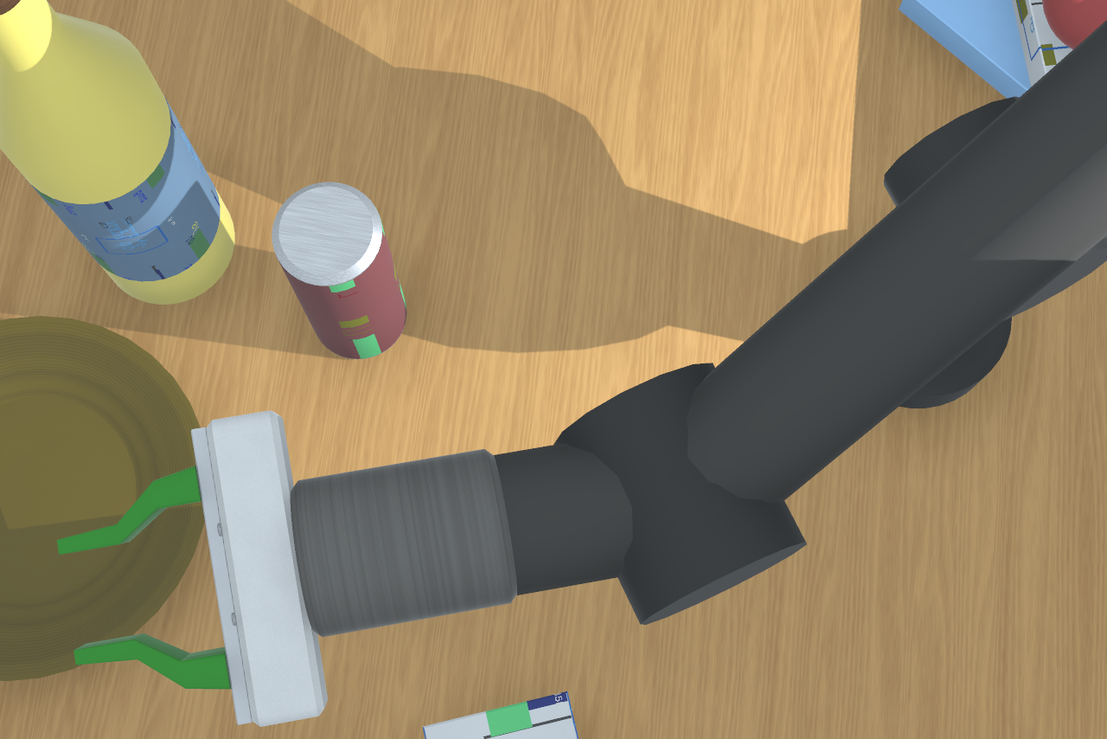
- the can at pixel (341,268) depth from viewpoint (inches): 28
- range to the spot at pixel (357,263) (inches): 28
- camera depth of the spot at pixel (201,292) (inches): 33
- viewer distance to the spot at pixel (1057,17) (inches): 32
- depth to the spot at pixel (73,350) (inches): 33
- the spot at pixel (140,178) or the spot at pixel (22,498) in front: spot at pixel (140,178)
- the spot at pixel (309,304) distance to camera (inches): 30
